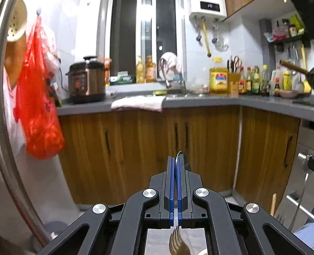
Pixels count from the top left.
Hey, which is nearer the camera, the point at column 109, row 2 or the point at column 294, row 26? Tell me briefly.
Looks like the point at column 294, row 26.
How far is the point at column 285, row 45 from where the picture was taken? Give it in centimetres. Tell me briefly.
The camera is 88.5 centimeters from the point at column 285, row 45.
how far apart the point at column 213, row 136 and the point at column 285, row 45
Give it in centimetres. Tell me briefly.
Around 99.3 centimeters.
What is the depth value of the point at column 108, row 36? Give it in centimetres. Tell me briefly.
I'd say 139.2 centimeters.
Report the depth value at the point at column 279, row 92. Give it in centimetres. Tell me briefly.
That's 95.5 centimeters.
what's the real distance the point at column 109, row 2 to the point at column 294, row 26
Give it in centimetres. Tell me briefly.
I get 172.8 centimeters.
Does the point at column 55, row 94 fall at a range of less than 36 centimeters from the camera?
No.
